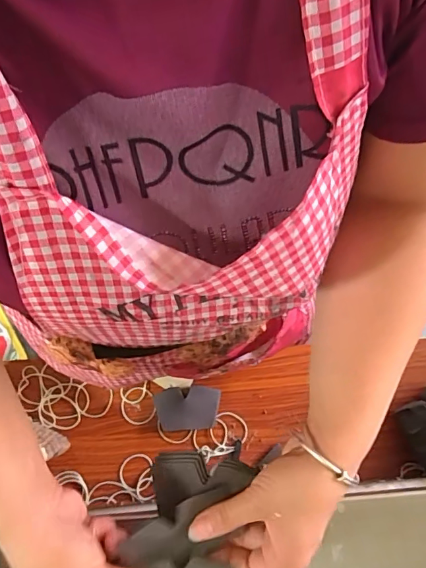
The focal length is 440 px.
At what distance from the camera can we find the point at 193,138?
210mm

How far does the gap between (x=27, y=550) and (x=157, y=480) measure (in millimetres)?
102

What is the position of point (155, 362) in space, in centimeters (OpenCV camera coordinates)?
(-5.6, 7.6, 42.4)

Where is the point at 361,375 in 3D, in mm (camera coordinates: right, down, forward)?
(107, 66, 314)

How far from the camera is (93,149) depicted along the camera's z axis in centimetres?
21.1

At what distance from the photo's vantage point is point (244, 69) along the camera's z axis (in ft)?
0.650

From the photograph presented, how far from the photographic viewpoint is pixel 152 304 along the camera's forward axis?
266 millimetres

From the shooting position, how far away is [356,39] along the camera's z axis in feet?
0.636

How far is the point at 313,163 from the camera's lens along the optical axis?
228 mm

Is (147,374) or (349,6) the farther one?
(147,374)

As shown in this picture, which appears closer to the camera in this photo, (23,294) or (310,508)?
(23,294)

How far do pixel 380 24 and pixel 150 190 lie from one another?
0.432 ft

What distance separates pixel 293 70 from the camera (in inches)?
7.80

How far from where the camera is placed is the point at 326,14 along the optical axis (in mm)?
181

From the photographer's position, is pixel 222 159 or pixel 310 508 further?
pixel 310 508

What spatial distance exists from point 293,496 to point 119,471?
34.2 cm

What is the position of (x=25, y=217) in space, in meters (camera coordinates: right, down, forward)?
(-0.093, -0.033, 0.216)

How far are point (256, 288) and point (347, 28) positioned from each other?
0.129m

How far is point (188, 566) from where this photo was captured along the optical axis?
0.340 metres

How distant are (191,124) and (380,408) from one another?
23.6 centimetres

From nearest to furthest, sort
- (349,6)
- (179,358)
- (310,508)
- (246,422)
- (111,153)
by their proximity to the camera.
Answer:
1. (349,6)
2. (111,153)
3. (310,508)
4. (179,358)
5. (246,422)

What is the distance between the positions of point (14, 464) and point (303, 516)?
0.208m

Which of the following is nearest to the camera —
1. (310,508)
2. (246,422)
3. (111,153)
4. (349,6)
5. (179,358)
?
(349,6)
